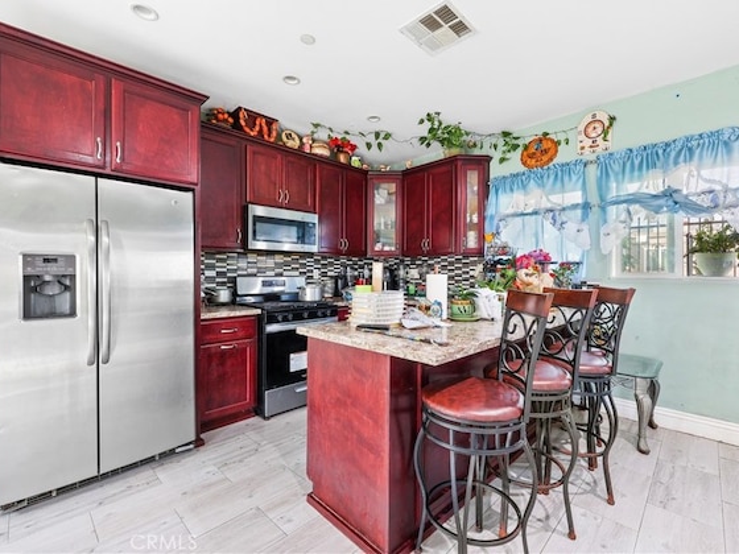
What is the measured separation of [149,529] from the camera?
5.78ft

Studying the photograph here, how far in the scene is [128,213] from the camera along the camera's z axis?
7.19 ft

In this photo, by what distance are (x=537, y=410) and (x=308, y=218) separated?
2.79 m

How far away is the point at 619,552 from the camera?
1.49 metres

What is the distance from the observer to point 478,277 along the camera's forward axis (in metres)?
3.87

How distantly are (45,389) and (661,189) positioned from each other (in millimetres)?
4175

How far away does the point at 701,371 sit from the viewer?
2.51 m

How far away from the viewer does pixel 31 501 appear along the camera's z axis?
77.6 inches

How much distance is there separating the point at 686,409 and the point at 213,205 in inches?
163

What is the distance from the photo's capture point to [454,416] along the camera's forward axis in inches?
51.0

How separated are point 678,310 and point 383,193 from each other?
3.12m

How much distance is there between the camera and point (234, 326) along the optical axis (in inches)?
115

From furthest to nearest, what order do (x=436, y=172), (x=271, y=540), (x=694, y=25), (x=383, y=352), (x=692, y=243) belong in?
1. (x=436, y=172)
2. (x=692, y=243)
3. (x=694, y=25)
4. (x=271, y=540)
5. (x=383, y=352)

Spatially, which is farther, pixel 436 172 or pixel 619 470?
pixel 436 172

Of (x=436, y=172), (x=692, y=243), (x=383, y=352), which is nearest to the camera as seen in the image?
(x=383, y=352)

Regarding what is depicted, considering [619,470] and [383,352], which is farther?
[619,470]

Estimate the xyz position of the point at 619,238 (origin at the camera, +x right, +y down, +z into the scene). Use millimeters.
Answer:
(2081, -323, 2827)

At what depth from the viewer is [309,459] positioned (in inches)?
74.5

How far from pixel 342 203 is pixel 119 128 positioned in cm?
222

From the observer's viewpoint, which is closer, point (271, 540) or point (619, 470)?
point (271, 540)

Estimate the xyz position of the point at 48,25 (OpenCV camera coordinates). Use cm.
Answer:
(-185, -145, 217)

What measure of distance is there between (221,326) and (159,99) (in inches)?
63.3

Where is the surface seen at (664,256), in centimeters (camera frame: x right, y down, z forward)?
(236, -16, 270)
